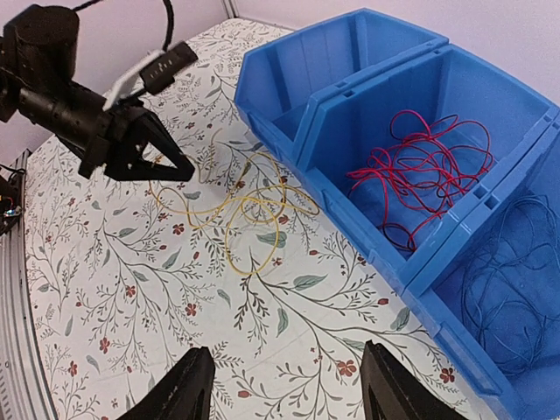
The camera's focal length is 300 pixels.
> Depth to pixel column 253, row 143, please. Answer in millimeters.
Pixel column 253, row 143 sits about 404mm away.
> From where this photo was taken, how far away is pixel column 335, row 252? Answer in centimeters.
It's roughly 29.0cm from the lens.
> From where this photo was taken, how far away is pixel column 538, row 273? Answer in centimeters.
The depth is 22.0cm.
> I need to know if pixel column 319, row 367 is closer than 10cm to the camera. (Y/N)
N
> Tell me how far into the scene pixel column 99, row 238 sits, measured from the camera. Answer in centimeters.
36.8cm from the camera.
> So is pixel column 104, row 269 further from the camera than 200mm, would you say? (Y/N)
Y
